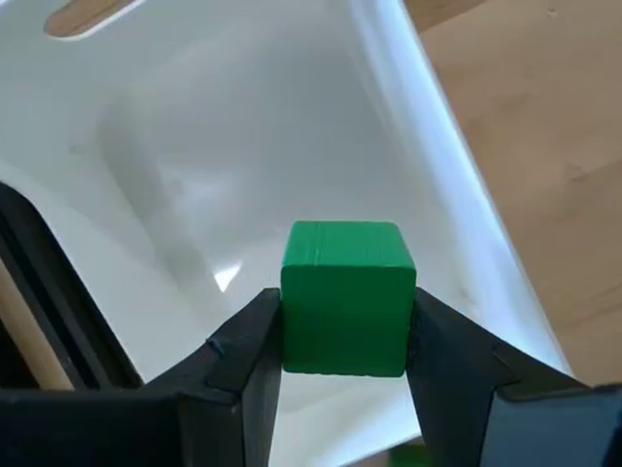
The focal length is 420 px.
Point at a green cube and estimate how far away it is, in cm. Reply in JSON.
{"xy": [349, 274], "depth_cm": 9.1}
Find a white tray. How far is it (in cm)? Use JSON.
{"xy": [228, 117], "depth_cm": 19.4}
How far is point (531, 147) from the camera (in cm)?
19.1
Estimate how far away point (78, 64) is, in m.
0.156
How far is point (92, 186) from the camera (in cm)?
18.8
